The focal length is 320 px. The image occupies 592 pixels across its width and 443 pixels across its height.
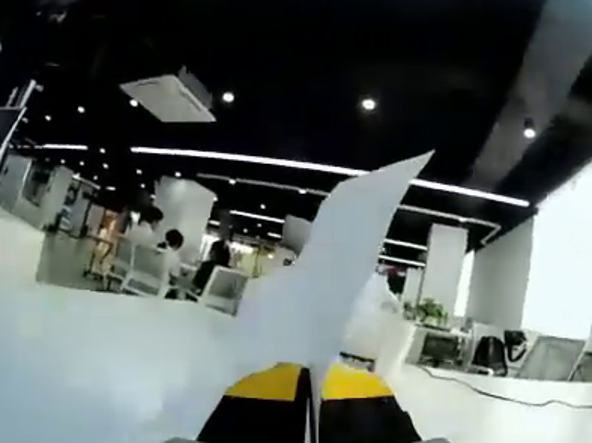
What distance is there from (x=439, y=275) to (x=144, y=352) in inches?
216.86

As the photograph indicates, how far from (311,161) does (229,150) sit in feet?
4.375

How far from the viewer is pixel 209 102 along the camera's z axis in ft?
10.770

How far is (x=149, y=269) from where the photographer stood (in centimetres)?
274.8

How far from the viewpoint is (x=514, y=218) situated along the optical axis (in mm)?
4395

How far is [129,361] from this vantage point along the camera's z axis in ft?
1.281

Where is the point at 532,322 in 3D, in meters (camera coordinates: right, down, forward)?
(2.974, 1.281, 3.023)

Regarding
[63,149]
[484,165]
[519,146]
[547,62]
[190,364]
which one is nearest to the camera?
[190,364]

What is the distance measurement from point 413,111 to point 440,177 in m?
1.459

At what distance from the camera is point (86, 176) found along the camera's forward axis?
497.4 cm

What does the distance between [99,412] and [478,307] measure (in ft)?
20.522

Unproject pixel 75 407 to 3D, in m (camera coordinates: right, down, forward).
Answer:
(-0.215, 0.179, 0.210)

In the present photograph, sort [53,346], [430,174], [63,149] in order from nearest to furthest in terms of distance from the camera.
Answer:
[53,346]
[430,174]
[63,149]

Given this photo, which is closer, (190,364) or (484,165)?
(190,364)

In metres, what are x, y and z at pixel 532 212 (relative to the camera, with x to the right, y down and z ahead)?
(3.512, -0.135, 3.748)

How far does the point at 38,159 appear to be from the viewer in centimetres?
448.8

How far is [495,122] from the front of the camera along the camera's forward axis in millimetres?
2656

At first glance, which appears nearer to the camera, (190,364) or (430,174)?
(190,364)

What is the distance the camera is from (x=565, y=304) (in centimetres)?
237.7

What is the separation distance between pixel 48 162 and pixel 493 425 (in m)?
6.801

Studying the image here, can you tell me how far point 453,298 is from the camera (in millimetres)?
5002

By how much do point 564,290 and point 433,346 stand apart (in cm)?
166.6
